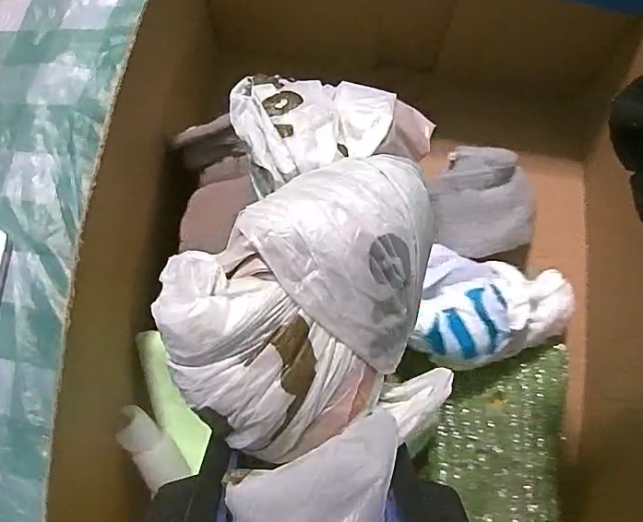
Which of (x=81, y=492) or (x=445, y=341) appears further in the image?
(x=445, y=341)

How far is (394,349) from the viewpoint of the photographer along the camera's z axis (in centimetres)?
10.2

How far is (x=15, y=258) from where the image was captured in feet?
0.915

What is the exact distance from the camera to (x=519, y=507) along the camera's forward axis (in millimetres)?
244

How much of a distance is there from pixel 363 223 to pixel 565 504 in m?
0.238

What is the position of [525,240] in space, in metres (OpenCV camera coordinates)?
(0.097, -0.010, 0.258)

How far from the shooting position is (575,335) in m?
0.275

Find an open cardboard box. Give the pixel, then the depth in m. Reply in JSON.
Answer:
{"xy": [629, 332], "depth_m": 0.233}

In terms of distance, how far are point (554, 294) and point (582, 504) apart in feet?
0.351

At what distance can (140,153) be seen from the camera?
0.701 feet

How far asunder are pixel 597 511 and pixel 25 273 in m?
0.316

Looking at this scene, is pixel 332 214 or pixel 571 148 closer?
pixel 332 214

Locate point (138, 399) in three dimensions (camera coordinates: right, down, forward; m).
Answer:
(-0.078, 0.059, 0.228)

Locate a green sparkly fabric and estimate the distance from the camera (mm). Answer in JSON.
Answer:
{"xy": [500, 433], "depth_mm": 250}

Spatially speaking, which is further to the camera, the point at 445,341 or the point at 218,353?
the point at 445,341

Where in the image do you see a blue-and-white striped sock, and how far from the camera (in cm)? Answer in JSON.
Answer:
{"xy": [482, 304], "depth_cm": 22.7}

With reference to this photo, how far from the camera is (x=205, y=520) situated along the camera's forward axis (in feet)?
0.262

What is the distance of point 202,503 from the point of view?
3.32 inches

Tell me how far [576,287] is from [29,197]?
304 mm

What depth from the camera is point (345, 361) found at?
3.73 inches
